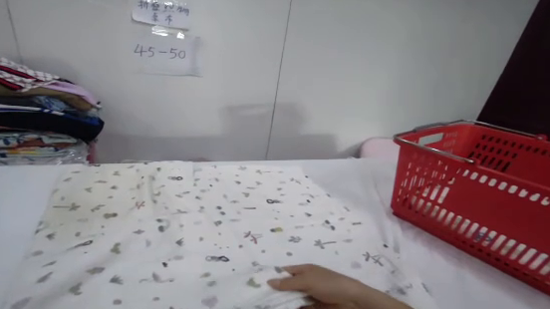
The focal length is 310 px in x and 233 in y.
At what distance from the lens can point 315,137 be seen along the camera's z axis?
170.9 cm

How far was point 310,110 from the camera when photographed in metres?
1.60

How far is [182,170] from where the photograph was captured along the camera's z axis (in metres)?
0.78

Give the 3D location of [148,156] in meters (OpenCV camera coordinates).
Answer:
(-0.580, 0.012, 1.352)

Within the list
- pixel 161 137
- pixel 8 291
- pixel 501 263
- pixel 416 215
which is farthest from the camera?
pixel 161 137

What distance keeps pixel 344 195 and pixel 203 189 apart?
0.34 metres

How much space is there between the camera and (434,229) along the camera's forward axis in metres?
0.67

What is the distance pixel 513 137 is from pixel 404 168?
32.4cm

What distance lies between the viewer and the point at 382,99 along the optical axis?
1.70 m

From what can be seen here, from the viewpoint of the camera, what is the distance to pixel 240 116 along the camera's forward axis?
1.48 meters

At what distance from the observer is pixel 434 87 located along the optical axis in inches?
71.02

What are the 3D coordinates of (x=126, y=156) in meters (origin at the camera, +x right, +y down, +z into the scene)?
(-0.664, 0.014, 1.312)

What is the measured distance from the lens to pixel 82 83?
1.10 m

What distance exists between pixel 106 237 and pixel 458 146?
82.8cm

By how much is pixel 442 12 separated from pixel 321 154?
1.08m

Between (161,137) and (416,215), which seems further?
(161,137)

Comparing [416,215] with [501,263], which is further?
[416,215]

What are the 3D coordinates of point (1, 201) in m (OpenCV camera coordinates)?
(-0.547, 0.125, 0.561)

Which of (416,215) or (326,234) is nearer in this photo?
(326,234)

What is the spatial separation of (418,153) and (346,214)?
22.5 cm

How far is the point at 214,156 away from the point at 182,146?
178mm

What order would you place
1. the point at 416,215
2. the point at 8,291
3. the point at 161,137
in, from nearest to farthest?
the point at 8,291 → the point at 416,215 → the point at 161,137

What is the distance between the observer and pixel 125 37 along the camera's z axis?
1055mm
